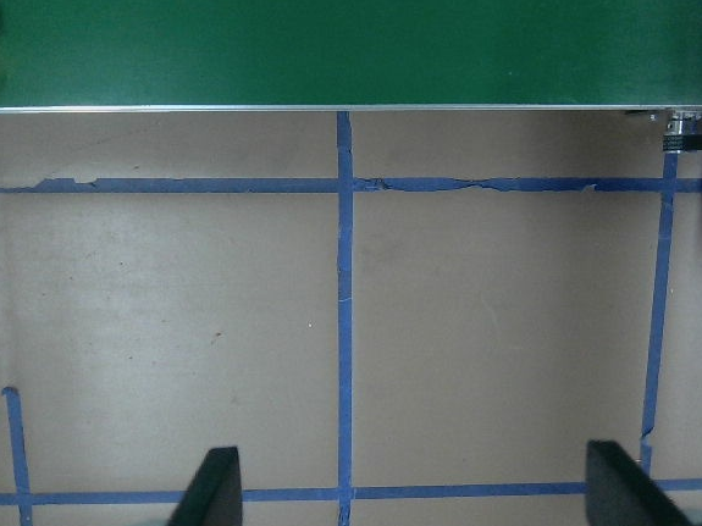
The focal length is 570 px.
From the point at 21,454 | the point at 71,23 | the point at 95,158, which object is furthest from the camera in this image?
the point at 21,454

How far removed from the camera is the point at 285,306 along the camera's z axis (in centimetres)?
42.7

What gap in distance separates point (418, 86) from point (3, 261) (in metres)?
0.32

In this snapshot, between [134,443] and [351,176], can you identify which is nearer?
[351,176]

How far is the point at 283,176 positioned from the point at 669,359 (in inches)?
12.98

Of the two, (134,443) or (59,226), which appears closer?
(59,226)

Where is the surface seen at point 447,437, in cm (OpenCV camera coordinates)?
(7.6, 13.8, 44.9)

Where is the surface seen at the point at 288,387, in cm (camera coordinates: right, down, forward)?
(-4.8, 9.5, 43.9)

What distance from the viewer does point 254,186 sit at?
0.41 meters

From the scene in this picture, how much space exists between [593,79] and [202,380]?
34.0 centimetres

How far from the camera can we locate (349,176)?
1.339 ft

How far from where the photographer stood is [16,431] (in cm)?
44.1

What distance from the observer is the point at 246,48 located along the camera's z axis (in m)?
0.32

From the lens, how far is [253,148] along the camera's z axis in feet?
1.32

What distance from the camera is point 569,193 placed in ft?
1.35

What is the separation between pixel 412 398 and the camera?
1.452 feet

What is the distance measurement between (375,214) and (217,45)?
0.517ft

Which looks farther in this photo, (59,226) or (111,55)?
(59,226)

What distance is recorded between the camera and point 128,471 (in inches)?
17.75

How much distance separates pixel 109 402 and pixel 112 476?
6.2cm

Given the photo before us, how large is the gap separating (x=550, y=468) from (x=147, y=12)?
0.43 m

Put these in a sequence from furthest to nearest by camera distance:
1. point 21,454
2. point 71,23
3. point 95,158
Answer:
point 21,454 > point 95,158 > point 71,23

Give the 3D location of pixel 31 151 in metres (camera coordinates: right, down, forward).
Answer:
(-0.224, -0.078, 0.402)
